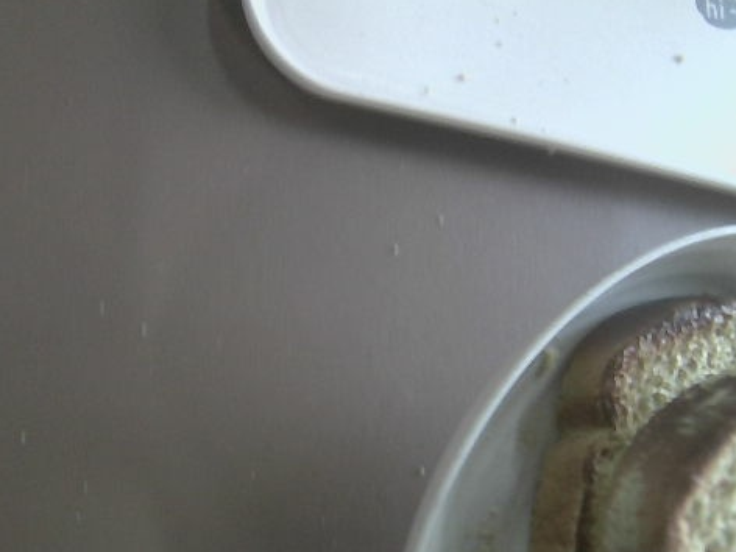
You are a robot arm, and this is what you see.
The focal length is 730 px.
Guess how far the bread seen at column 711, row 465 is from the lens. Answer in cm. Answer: 13.8
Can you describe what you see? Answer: Slices of bread sit in a round pale dish at the lower right, with part of a white, round-cornered tray above it on a grey-brown surface scattered with crumbs.
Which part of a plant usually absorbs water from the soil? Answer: The roots usually absorb water from the soil.
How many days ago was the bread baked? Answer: I can't tell from the photo.
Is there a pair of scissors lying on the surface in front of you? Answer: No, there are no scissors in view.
